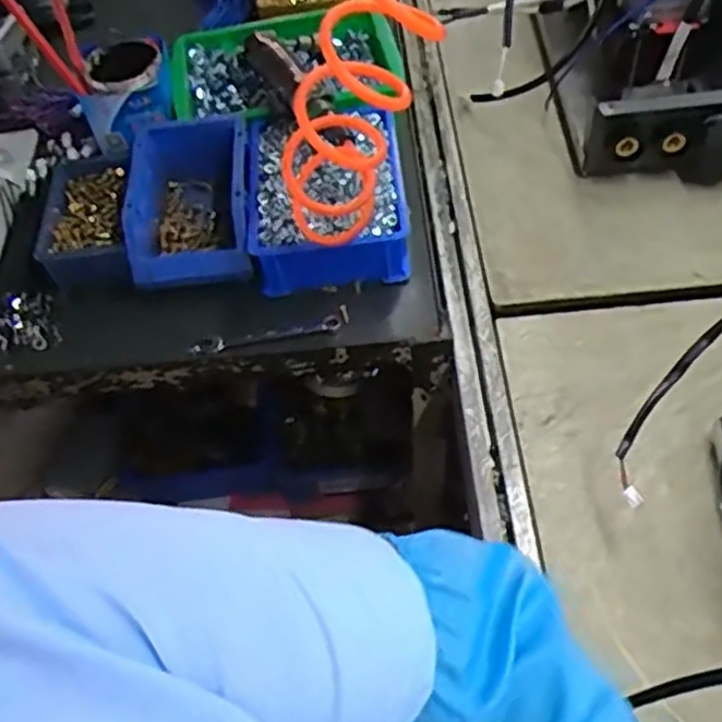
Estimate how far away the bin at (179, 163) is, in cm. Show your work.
Endpoints: (187, 121), (187, 285)
Actual size ≈ 16.7 cm
Size in pixels = 285 - 121 = 164 px
Focal length ≈ 750 px
Distance = focal length · actual size / size in pixels = 750 · 16.7 / 164 = 76.4 cm
